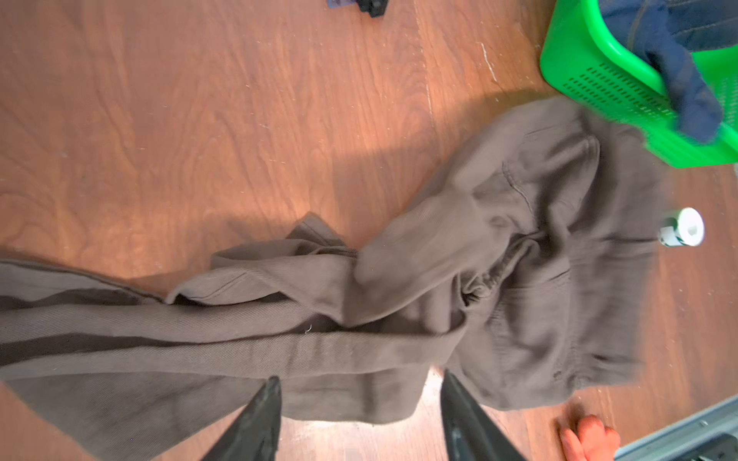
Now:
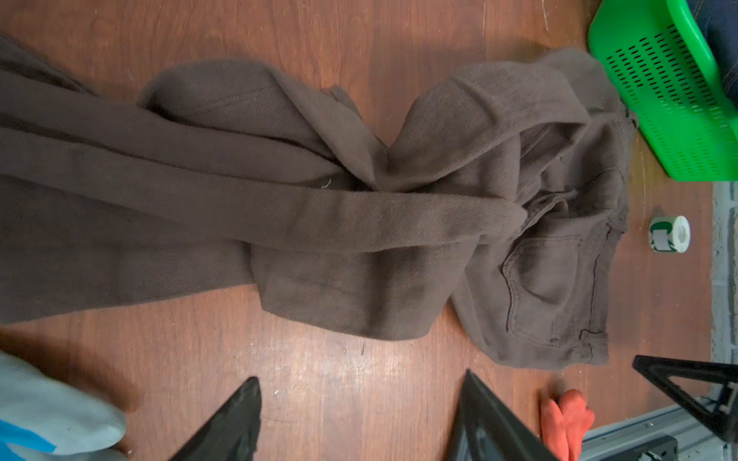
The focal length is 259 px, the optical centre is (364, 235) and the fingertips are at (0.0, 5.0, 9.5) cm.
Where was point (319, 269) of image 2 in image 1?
[318, 378]
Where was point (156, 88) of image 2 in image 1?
[178, 293]
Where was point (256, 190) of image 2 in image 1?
[258, 346]
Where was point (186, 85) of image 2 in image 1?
[196, 289]
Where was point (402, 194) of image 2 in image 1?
[364, 334]
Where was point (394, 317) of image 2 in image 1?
[382, 408]
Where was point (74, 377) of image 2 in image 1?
out of view
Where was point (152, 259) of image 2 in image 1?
[197, 396]
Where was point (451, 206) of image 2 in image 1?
[400, 343]
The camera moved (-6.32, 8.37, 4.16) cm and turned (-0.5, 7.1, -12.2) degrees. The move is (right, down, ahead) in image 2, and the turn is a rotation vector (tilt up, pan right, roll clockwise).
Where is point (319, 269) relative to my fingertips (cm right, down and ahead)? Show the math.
In image 1: (318, 378)
Lens distortion: small, but non-square pixels can throw off triangulation
Estimated depth ~ 18.6 cm
Right of the camera = (x - centre x) * depth / focal length = (319 - 364) * 18.6 / 259 = -3.2 cm
Down from the camera = (y - centre y) * depth / focal length = (269 - 235) * 18.6 / 259 = 2.4 cm
From the fingertips = (right, down, depth) - fingertips = (-3.2, 2.4, 18.6) - (0.0, 5.0, 9.5) = (-3.2, -2.6, 9.1) cm
If I closed now, would that point be between the fingertips? no
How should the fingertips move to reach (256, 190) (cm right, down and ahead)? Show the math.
In image 1: (258, 346)
Lens distortion: small, but non-square pixels can throw off triangulation
Estimated depth ~ 15.8 cm
Right of the camera = (x - centre x) * depth / focal length = (256 - 364) * 15.8 / 259 = -6.6 cm
Down from the camera = (y - centre y) * depth / focal length = (190 - 235) * 15.8 / 259 = -2.7 cm
From the fingertips = (right, down, depth) - fingertips = (-6.6, -2.7, 15.8) - (0.0, 5.0, 9.5) = (-6.6, -7.7, 6.3) cm
If I closed now, would that point be between the fingertips? no
